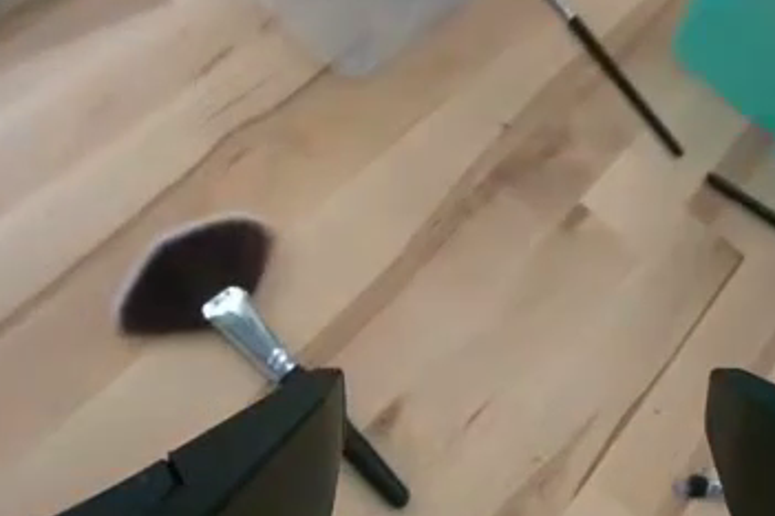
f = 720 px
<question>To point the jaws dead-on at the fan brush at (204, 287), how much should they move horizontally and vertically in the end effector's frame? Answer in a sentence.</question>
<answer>The in-plane displacement from the gripper axis to the fan brush at (204, 287) amounts to 12.2 cm left and 5.5 cm down.</answer>
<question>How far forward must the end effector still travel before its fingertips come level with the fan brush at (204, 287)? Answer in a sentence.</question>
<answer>The approach-axis offset between the TCP and the fan brush at (204, 287) is 18.7 cm.</answer>
